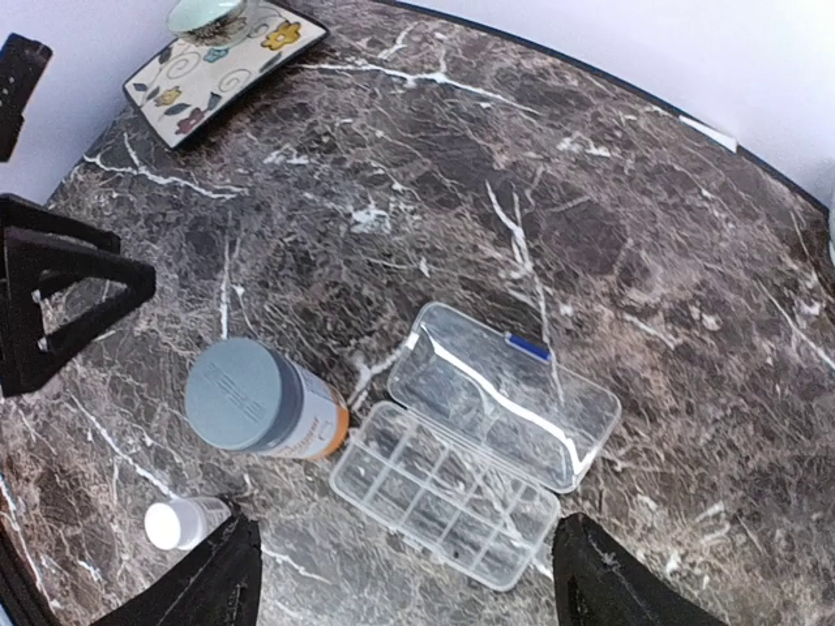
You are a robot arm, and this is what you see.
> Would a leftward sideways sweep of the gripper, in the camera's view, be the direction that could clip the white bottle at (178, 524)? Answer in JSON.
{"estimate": "yes"}
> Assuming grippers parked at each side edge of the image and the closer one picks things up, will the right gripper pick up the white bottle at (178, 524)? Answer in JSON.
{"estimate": "no"}
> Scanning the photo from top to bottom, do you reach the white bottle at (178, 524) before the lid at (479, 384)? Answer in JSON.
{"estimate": "no"}
